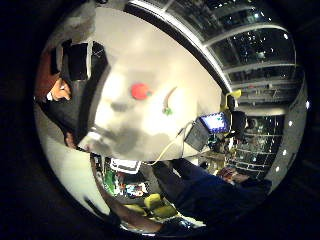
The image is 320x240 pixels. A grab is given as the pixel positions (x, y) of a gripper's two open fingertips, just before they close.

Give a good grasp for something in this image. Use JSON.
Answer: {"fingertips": [[162, 113], [170, 106]]}

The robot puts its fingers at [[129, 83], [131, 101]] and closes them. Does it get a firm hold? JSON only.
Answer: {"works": false, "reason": "slips"}

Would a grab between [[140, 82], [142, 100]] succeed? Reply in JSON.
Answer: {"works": true}

